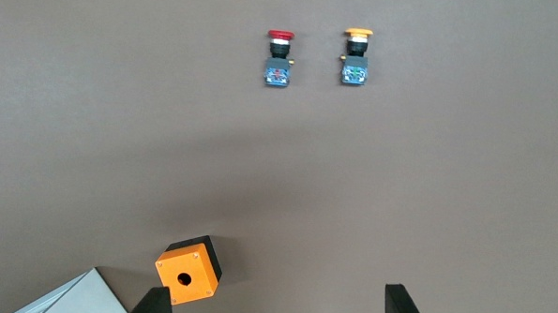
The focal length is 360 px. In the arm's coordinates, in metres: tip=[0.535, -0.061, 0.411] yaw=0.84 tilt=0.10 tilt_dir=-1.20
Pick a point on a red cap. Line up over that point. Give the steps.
Red cap: at (286, 36)
Going straight down, the gripper lands at: (305, 143)
Gap right in the image ~ -0.023 m
Gap up in the image ~ 0.158 m
Image right, in the arm's axes = (cos(yaw), sin(yaw)) = (cos(0.84), sin(0.84)) = (0.667, 0.745)
Image up, in the arm's axes = (-sin(yaw), cos(yaw)) = (-0.745, 0.667)
Move = gap right * image right + gap up * image up = -0.023 * (0.667, 0.745) + 0.158 * (-0.745, 0.667) = (-0.133, 0.088) m
Target = tip + move = (0.535, -0.061) + (-0.133, 0.088) = (0.402, 0.027) m
Distance to move = sqrt((-0.133)**2 + 0.088**2) = 0.159 m
Lined up before the move (within 0.02 m)? 0.159 >= 0.02, so no
